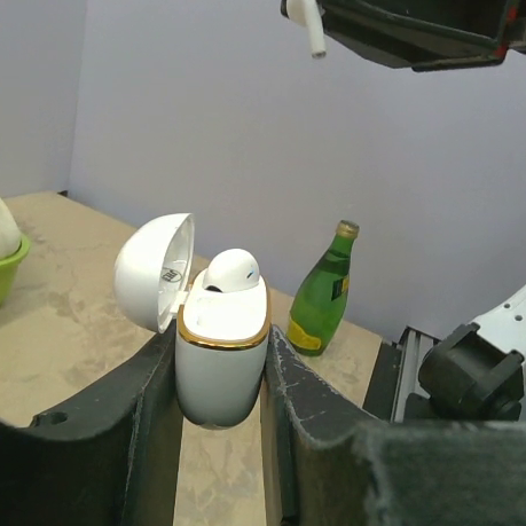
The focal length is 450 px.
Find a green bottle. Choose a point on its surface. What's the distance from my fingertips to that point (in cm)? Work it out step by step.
Where the fingertips would meet: at (223, 339), depth: about 14.8 cm
Green bottle: at (321, 290), depth: about 57.1 cm
Forward = object depth - fingertip depth = 57.1 - 14.8 = 42.3 cm
Right of the fingertips: about 10.2 cm
Down from the fingertips: about 0.8 cm
Straight-line distance = sqrt(forward^2 + right^2 + down^2) = sqrt(42.3^2 + 10.2^2 + 0.8^2) = 43.5 cm
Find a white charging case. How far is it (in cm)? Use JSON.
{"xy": [221, 359], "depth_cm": 10.0}
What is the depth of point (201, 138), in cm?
79.4
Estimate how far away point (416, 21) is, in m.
0.171
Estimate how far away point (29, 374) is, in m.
0.447
